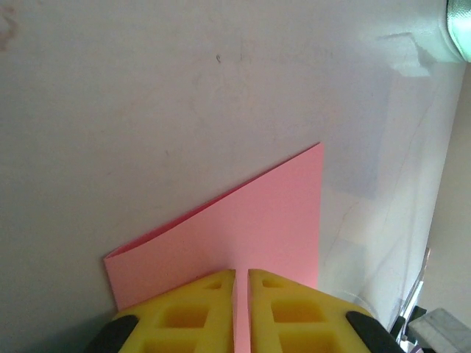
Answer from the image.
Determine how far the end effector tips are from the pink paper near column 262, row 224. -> ~2.3 cm.
